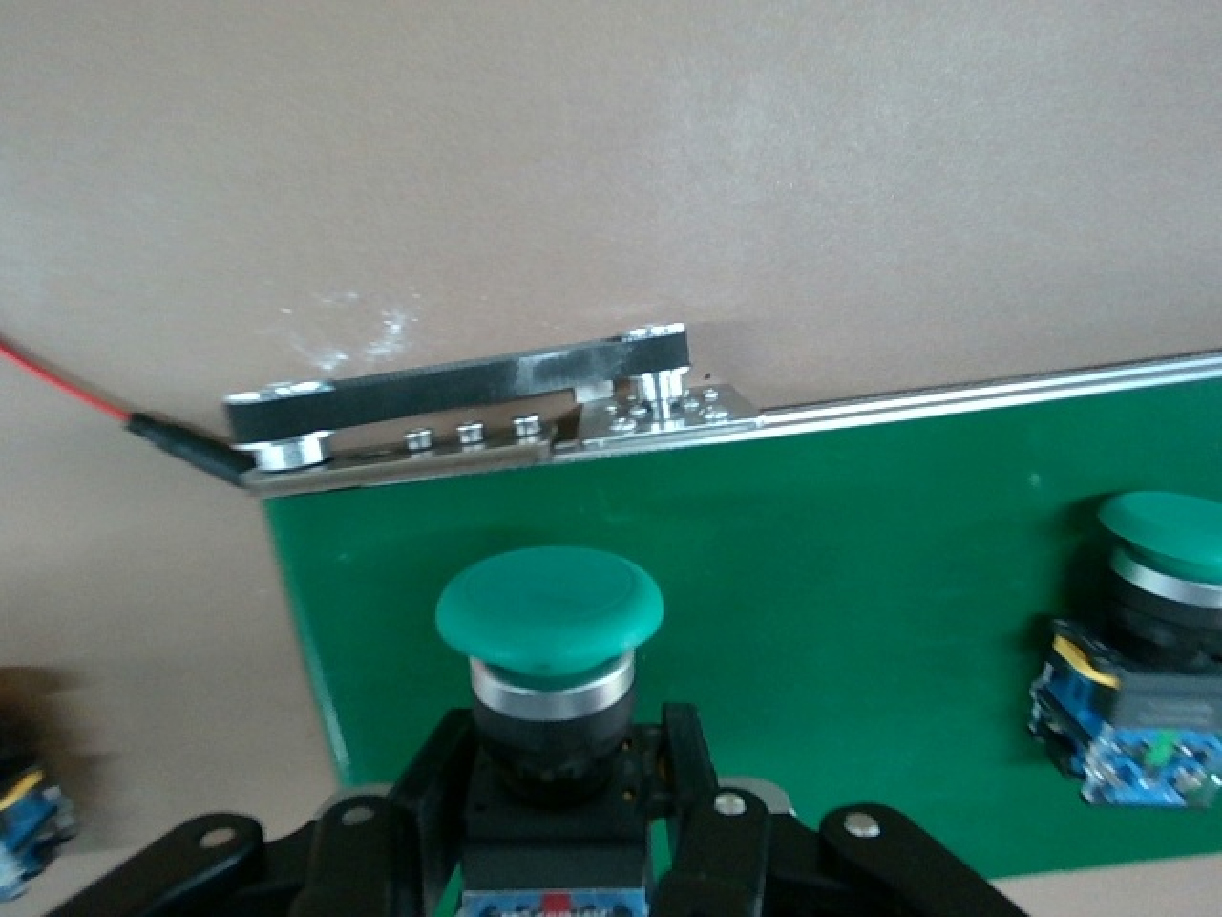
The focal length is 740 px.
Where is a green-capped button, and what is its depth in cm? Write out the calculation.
Position in the image: (545, 612)
Endpoints: (438, 612), (661, 612)
Size in the image = 661 - 438 = 223 px
Real size ≈ 4.1 cm
Depth = focal length · real size / size in the image = 740 · 4.1 / 223 = 13.6 cm
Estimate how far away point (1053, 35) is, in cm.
22.7
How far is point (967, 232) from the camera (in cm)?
24.2
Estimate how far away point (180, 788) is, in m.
0.286
